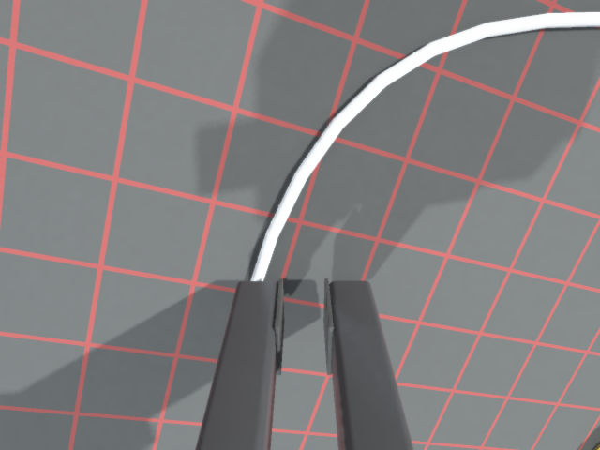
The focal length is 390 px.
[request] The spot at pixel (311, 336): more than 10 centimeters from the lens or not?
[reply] yes
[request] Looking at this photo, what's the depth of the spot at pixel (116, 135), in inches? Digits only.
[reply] 4.4
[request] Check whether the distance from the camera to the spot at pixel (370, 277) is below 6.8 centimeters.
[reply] no
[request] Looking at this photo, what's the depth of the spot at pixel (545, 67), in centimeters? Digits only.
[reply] 12.9
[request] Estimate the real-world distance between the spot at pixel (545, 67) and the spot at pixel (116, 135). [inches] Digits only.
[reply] 5.4
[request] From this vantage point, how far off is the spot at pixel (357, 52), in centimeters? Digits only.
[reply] 11.7
